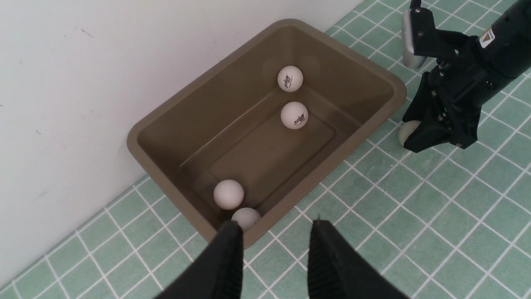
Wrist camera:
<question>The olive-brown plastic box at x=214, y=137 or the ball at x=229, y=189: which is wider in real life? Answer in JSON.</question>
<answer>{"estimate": "olive-brown plastic box"}</answer>
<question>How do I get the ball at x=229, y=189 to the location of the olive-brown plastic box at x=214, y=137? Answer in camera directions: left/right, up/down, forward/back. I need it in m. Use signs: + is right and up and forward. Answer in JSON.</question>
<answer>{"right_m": -0.031, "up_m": 0.071, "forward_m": 0.087}</answer>
